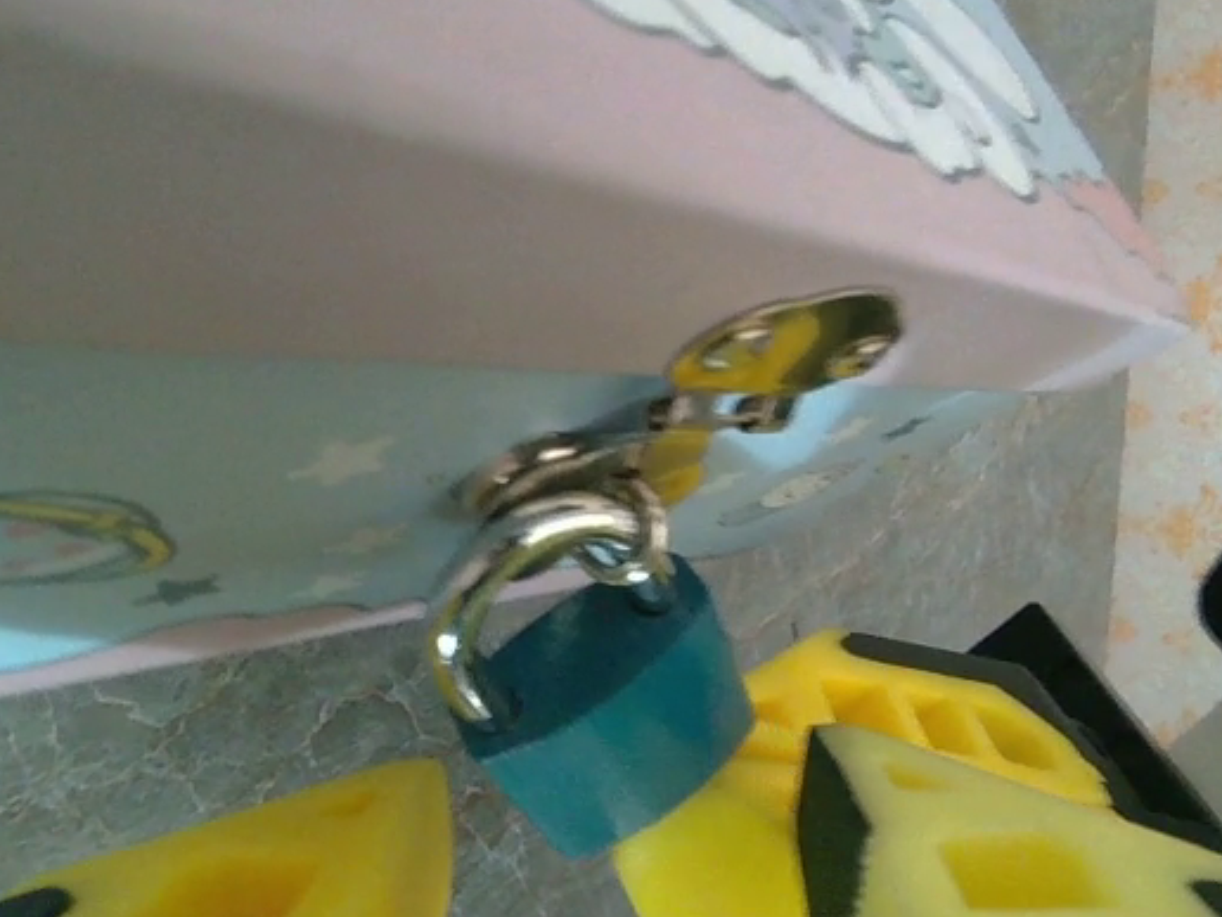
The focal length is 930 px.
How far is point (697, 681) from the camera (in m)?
0.086
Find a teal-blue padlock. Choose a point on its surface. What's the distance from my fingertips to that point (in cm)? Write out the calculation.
Where the fingertips would meet: pixel (623, 781), depth ≈ 9.4 cm
Teal-blue padlock: pixel (609, 707), depth ≈ 8.0 cm
Ahead = object depth − fingertip depth = 8.0 − 9.4 = -1.4 cm
Right of the fingertips ≈ -0.1 cm
Down from the fingertips ≈ -1.1 cm
Straight-line distance = √(ahead² + right² + down²) = √((-1.4)² + (-0.1)² + (-1.1)²) = 1.8 cm
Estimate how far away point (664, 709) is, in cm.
8.4
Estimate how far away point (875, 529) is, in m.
0.332
